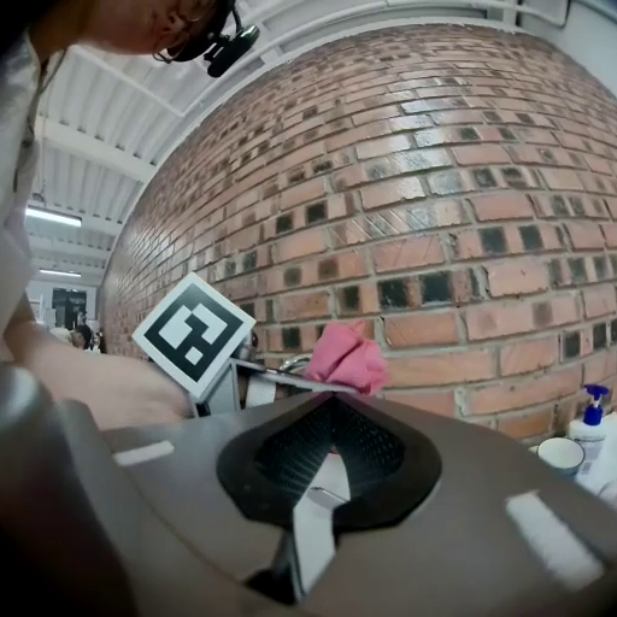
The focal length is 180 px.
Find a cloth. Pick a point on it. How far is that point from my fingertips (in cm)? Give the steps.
Where the fingertips would meet: pixel (322, 390), depth ≈ 10.7 cm
Cloth: pixel (348, 356), depth ≈ 17.4 cm
Forward = object depth − fingertip depth = 17.4 − 10.7 = 6.7 cm
Right of the fingertips ≈ 2.2 cm
Down from the fingertips ≈ -0.3 cm
Total distance = √(forward² + right² + down²) = √(6.7² + 2.2² + (-0.3)²) = 7.1 cm
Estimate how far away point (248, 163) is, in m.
0.439
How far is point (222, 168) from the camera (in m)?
0.498
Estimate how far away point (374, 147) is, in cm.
30.1
